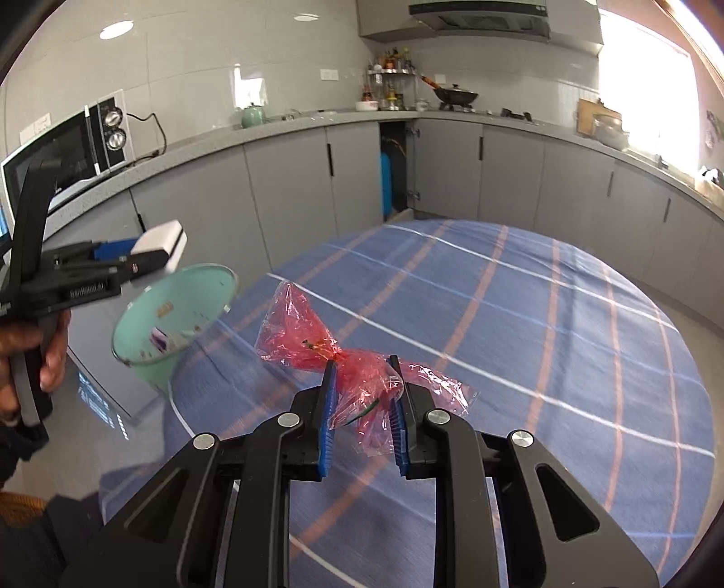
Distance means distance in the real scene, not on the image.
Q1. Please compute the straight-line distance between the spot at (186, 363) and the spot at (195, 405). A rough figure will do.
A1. ~6 cm

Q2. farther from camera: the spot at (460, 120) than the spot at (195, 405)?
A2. Yes

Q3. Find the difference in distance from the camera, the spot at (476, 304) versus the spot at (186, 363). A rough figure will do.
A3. ~6 cm

